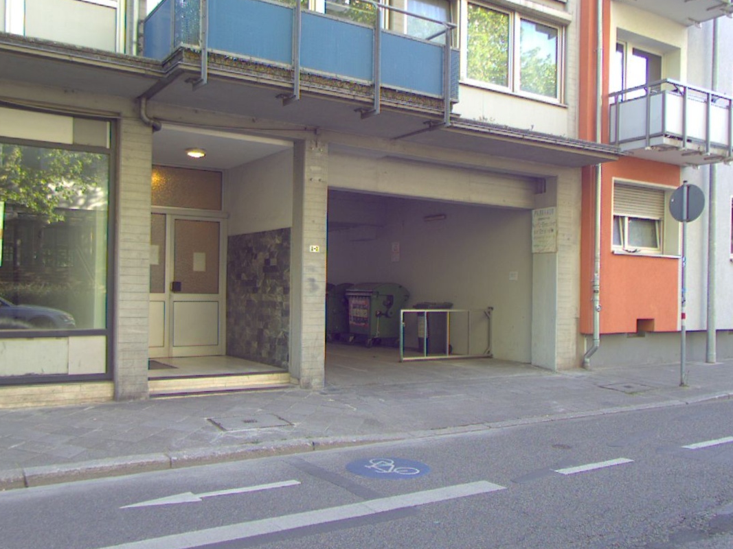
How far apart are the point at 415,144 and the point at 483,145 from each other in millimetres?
1226

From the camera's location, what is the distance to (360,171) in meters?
10.7

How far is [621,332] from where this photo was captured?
1368 centimetres

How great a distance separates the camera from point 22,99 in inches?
291

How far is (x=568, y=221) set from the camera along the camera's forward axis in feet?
41.7

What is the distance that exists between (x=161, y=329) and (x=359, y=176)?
399 cm

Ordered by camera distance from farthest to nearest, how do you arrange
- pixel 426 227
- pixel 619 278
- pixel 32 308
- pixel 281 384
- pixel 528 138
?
1. pixel 426 227
2. pixel 619 278
3. pixel 32 308
4. pixel 528 138
5. pixel 281 384

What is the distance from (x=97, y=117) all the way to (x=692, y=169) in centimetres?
1210

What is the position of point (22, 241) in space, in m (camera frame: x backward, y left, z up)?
(-13.90, 7.40, 0.67)

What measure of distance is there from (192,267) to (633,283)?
8.40 meters

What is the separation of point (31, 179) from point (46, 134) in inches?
133

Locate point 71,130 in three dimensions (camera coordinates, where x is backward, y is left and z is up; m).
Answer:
(-7.66, 3.48, 1.63)

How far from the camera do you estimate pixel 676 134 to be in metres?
12.4

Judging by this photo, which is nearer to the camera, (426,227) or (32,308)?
(32,308)

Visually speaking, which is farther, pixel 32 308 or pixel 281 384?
pixel 32 308

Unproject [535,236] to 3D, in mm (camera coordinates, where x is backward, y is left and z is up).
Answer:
(-12802, -3059, 670)

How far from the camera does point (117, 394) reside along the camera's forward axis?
7.87 meters

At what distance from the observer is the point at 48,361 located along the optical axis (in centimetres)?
752

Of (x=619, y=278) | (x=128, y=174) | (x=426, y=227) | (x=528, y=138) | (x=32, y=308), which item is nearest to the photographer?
(x=128, y=174)

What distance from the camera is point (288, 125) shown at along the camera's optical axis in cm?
930

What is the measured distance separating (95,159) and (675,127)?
9.76 m

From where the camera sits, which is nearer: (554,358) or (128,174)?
(128,174)

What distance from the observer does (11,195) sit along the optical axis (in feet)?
40.7
